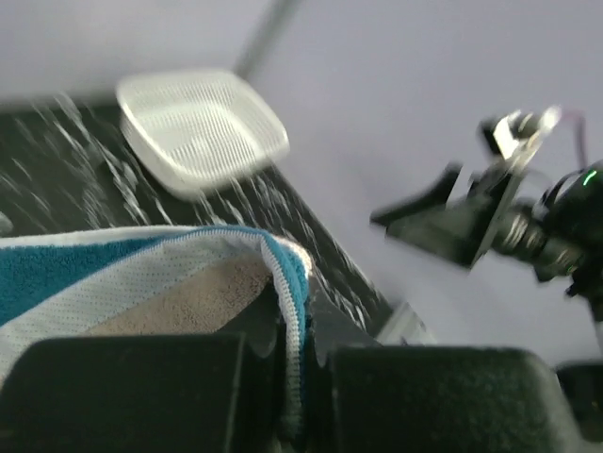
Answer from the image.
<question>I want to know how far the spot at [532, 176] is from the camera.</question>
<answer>Approx. 68.1 centimetres</answer>
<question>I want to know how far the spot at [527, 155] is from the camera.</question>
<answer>Approx. 33.6 centimetres</answer>
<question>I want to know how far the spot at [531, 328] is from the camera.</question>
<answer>Approx. 80.5 centimetres</answer>
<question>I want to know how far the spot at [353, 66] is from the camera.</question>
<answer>Approx. 78.9 centimetres</answer>
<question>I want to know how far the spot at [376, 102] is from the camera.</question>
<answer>Approx. 79.2 centimetres</answer>
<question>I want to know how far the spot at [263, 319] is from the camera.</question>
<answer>Approx. 9.0 centimetres</answer>
